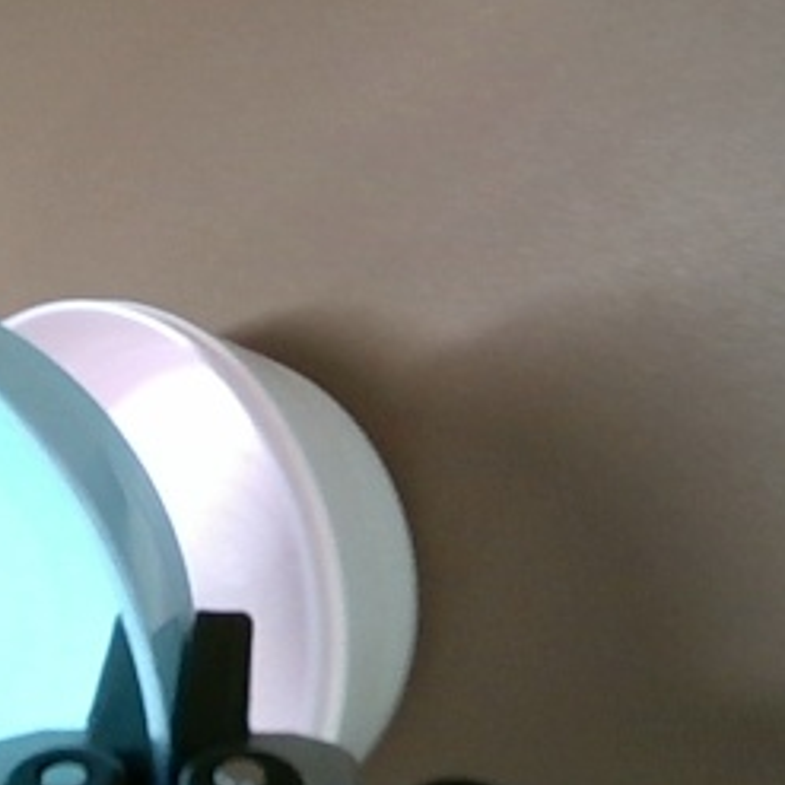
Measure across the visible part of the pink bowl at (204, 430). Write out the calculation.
Real size ≈ 9.4 cm
Opposite edges: (138, 302), (395, 711)
Apparent size = √((395 - 138)² + (711 - 302)²) = 483 px
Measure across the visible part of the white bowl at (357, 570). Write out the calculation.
Real size ≈ 9.1 cm
Opposite edges: (142, 307), (392, 709)
Apparent size = √((392 - 142)² + (709 - 307)²) = 473 px
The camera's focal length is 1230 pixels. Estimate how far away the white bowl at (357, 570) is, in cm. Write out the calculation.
Distance from the camera = focal length · real size / apparent size = 1230 · 9.1 / 473 = 23.7 cm
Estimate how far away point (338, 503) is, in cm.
22.3
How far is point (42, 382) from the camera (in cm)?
14.7
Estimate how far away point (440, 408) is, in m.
0.254
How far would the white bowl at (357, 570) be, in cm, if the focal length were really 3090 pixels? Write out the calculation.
Distance from the camera = focal length · real size / apparent size = 3090 · 9.1 / 473 = 59.4 cm
